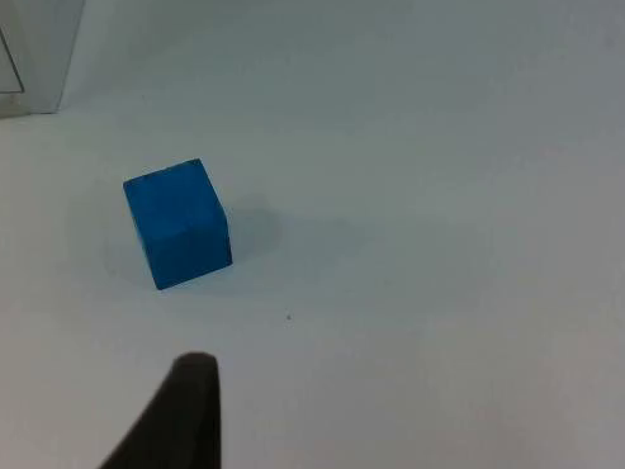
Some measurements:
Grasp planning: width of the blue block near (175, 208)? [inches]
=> 1.9 in
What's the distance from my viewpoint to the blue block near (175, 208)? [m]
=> 0.440 m
